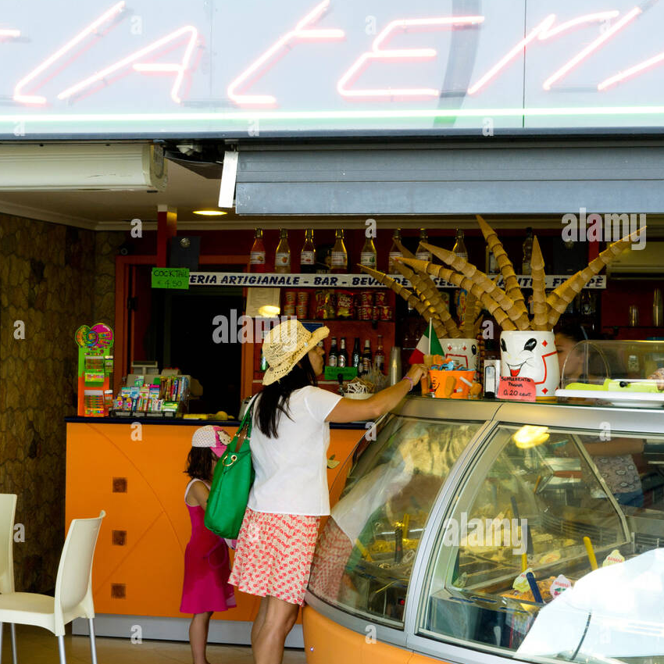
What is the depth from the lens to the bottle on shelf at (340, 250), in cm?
757.8
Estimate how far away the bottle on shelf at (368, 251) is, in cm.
705.1
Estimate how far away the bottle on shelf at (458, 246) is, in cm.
625.8
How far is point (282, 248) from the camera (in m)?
7.180
